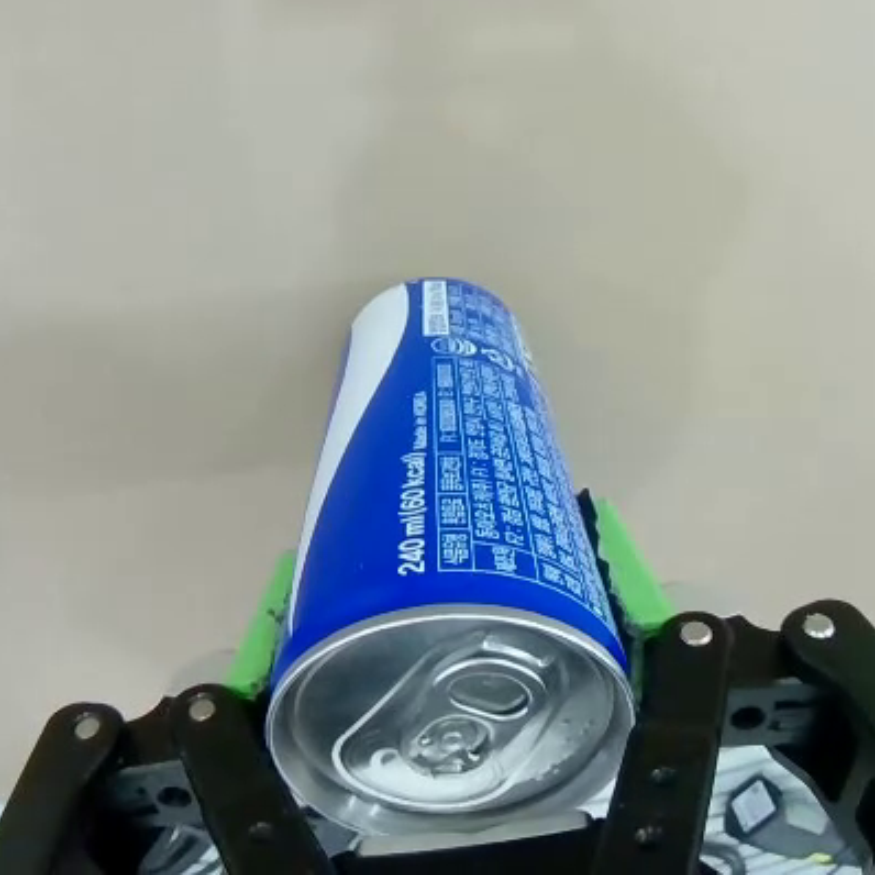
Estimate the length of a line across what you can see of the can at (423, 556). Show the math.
Real size ~ 4.5 cm
Edges: (300, 556), (592, 556)
Apparent size = 592 - 300 = 292 px
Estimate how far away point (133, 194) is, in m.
0.198
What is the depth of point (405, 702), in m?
0.102
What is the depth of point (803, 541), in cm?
26.0
